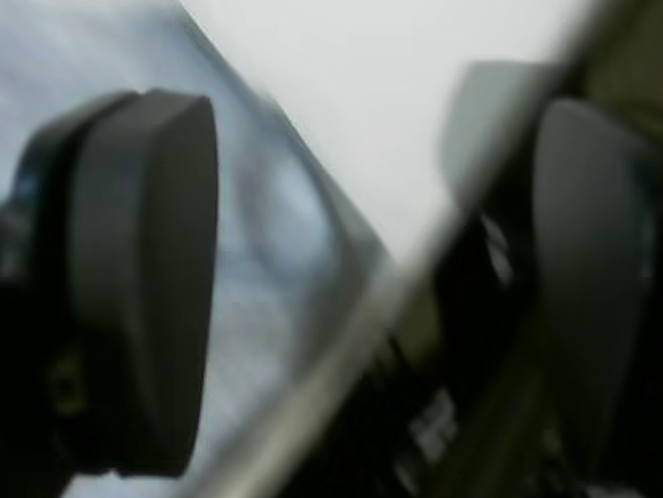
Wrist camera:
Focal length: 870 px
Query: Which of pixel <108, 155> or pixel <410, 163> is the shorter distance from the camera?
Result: pixel <108, 155>
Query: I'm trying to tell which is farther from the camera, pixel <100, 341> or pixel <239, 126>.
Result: pixel <239, 126>
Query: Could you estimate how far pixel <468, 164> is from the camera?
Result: 6.4 inches
